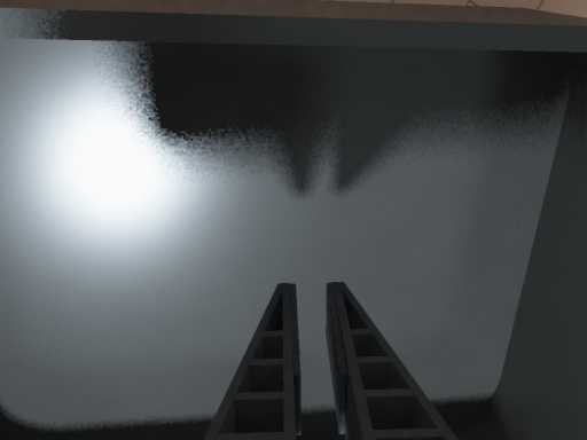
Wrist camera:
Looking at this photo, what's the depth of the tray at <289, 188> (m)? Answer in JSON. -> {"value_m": 0.16}
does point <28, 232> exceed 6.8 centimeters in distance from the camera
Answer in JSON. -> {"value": true}
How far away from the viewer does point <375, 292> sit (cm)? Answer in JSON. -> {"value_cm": 18}
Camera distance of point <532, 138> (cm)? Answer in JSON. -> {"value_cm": 17}
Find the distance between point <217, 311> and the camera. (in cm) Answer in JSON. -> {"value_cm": 17}
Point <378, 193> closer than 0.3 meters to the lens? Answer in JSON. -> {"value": true}
